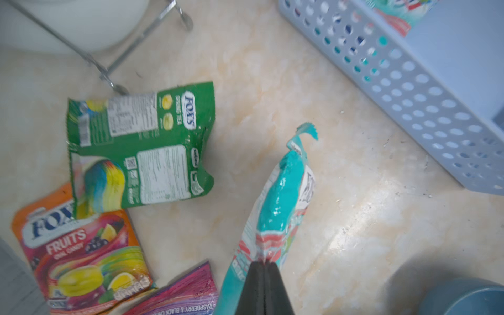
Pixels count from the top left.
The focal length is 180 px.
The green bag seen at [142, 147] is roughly 6 inches across.
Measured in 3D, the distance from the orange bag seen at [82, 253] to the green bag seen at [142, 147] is 5 inches.
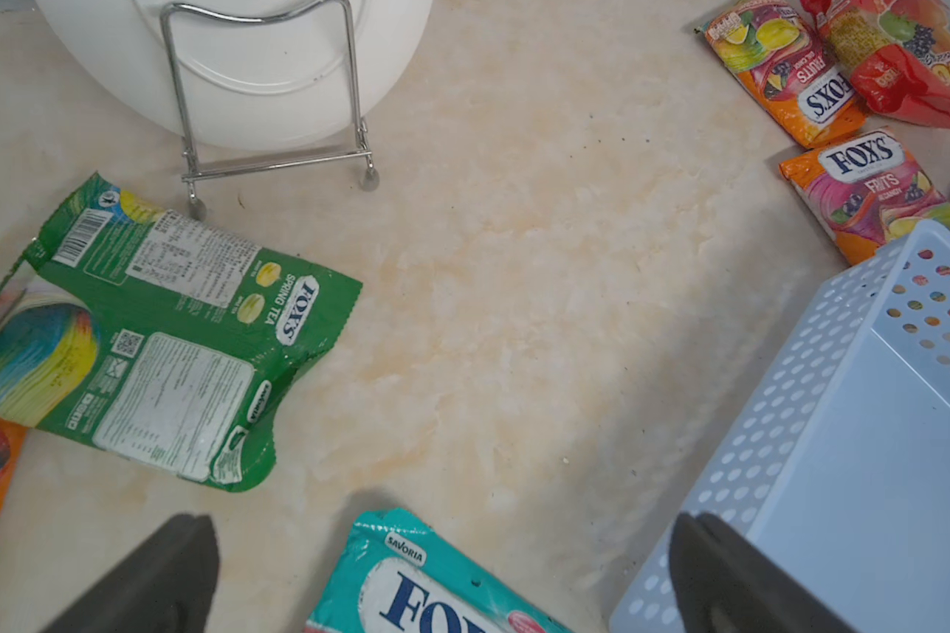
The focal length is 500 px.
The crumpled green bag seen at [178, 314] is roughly 6 inches across.
